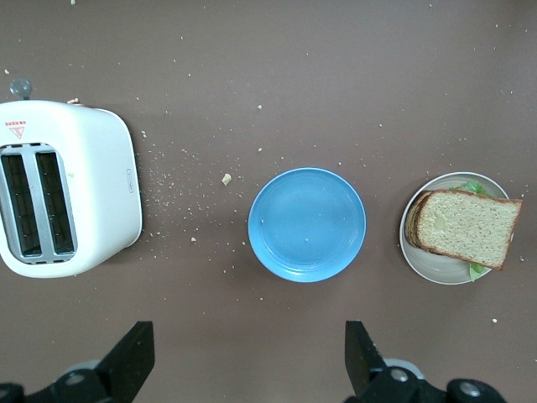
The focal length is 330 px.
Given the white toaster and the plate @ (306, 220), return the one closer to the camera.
the white toaster

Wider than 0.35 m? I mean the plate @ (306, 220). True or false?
false

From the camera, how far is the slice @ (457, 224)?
0.523 m

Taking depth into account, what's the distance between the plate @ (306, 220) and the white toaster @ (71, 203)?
0.348 m

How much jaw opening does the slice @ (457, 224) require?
0.106 m

